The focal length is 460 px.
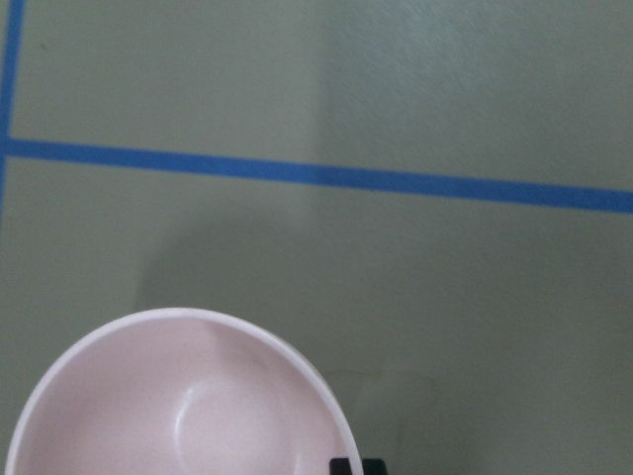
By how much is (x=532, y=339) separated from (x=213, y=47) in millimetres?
214

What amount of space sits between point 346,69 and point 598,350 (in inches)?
6.99

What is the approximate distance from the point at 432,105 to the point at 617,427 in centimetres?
17.0

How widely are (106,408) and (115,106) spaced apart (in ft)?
0.503

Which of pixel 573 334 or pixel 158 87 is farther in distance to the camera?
pixel 158 87

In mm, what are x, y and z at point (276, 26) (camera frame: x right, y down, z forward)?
(-21, -107, 233)

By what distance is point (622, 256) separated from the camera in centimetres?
20.7

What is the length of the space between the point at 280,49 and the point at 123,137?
0.095 metres

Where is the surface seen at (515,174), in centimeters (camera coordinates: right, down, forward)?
(9.4, -2.9, 21.5)

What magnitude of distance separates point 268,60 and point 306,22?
2.7 cm

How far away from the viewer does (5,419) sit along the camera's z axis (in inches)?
9.67

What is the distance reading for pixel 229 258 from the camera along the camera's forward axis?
232 mm

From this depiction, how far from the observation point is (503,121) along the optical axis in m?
0.216

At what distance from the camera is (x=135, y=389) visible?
18.6 centimetres

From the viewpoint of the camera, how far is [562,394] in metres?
0.208

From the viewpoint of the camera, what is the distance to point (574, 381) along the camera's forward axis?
0.208 m

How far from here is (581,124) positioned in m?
0.211

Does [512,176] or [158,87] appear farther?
[158,87]

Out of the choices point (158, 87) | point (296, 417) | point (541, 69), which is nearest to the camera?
point (296, 417)

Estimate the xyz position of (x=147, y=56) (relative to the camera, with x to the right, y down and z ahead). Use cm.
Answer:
(-9.0, -9.5, 24.2)

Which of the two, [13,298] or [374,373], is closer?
[374,373]

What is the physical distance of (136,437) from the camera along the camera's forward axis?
0.191 metres

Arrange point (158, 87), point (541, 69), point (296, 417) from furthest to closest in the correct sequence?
point (158, 87)
point (541, 69)
point (296, 417)
